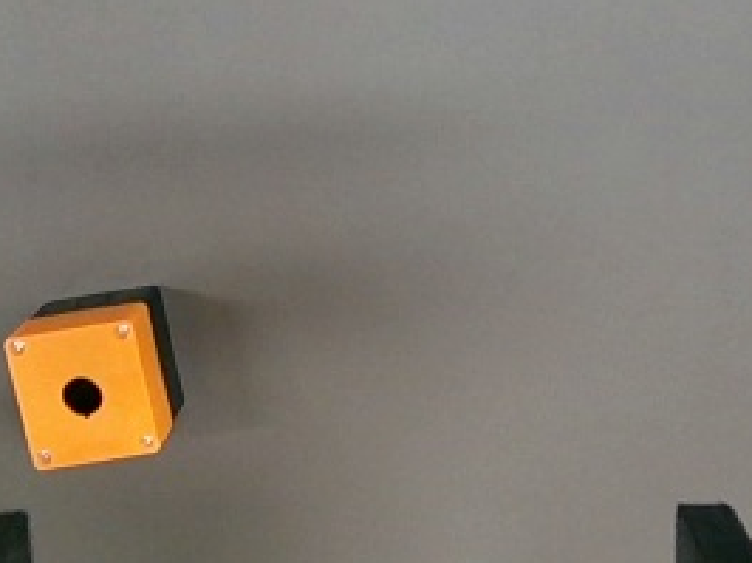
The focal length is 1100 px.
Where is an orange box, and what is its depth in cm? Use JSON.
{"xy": [97, 386], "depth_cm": 59.8}
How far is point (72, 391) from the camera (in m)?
0.61
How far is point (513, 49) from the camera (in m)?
0.63
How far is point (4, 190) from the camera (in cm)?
64.2
